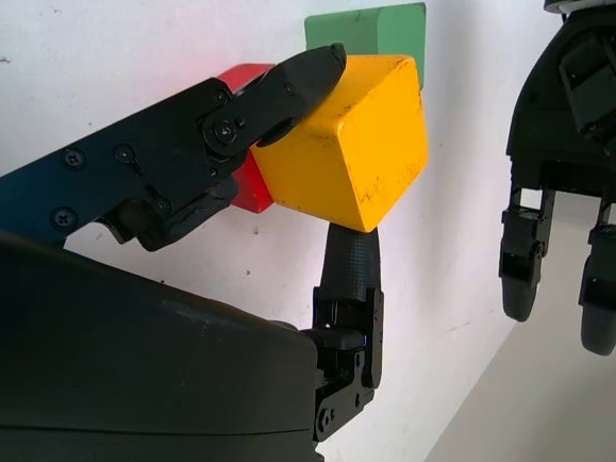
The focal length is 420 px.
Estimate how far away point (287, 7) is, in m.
0.217
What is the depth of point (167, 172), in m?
0.083
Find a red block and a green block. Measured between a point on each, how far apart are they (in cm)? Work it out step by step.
Red block: at (252, 197), depth ≈ 17.9 cm
Green block: at (385, 30), depth ≈ 19.0 cm
Offset in the image plane ≈ 9.8 cm
Depth offset = 19.0 − 17.9 = 1.1 cm
Distance = √(offset in the image plane² + depth offset²) = √(9.8² + 1.1²) = 9.9 cm
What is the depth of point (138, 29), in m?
0.169
